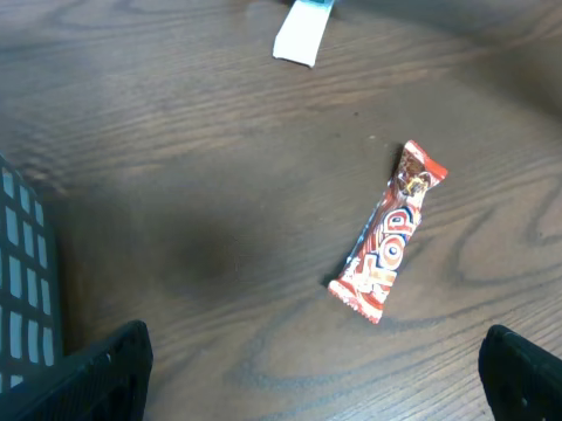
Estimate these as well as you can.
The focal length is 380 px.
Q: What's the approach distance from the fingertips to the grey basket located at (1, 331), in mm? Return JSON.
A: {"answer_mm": 82}
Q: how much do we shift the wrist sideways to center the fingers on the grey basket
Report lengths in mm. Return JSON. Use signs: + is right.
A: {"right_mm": -169}
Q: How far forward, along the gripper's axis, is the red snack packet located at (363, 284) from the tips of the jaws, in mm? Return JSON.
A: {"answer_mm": 206}
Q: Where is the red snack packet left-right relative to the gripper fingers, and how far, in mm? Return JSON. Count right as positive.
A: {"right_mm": 41}
